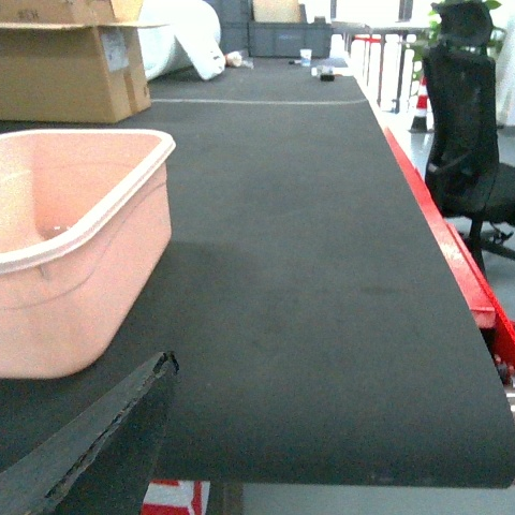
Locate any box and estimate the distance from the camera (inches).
(x=54, y=291), 12.7in
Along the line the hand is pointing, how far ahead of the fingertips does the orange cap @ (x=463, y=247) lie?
Orange cap not found
